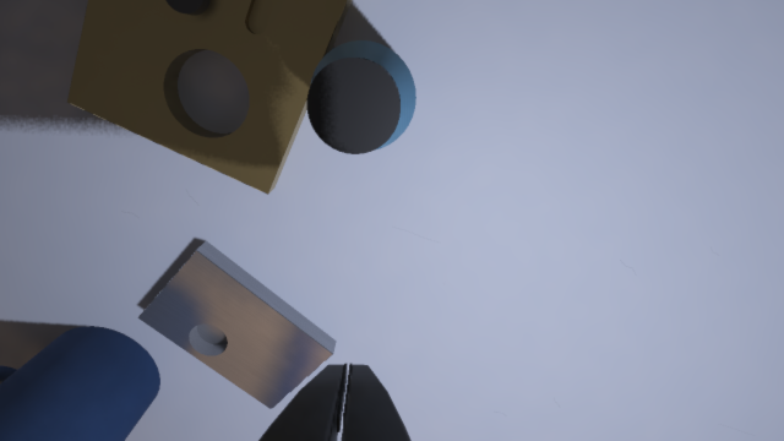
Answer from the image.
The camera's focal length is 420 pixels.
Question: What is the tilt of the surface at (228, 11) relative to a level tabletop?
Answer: 0°

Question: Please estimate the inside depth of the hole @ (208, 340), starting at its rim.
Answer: 1.2 centimeters

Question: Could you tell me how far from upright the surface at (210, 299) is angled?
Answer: 90°

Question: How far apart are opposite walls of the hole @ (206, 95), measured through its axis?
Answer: 4.7 centimeters

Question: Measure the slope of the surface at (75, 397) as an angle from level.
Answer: 90°

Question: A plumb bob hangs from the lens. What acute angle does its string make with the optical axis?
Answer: 21°

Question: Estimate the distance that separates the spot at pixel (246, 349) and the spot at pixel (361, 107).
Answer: 22.2 centimeters

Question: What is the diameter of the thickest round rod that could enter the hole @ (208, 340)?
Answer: 2.7 centimeters

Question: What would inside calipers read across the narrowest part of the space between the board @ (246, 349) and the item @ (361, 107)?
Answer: 12.8 centimeters

